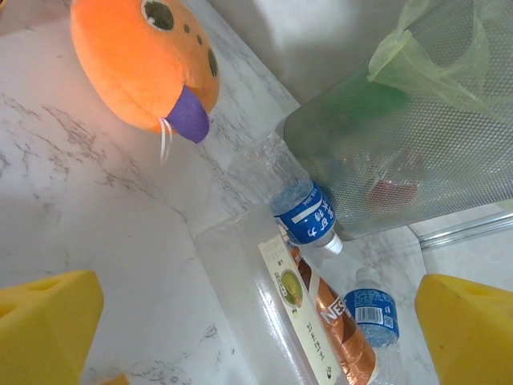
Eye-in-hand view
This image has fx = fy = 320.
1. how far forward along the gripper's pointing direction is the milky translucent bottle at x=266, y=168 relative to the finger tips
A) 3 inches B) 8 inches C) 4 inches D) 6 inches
B
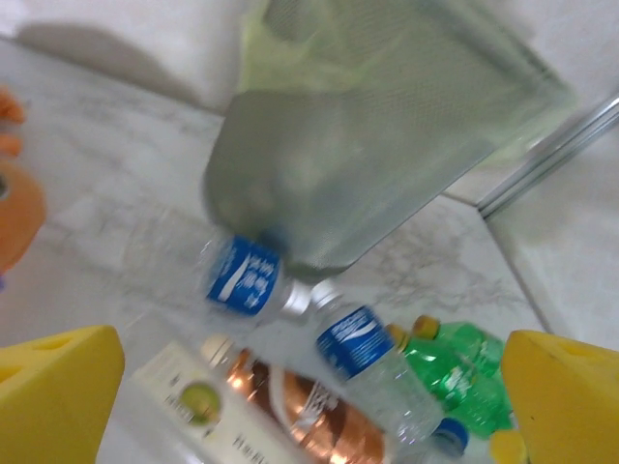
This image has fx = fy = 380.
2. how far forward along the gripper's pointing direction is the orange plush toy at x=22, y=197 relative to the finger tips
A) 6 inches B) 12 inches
A
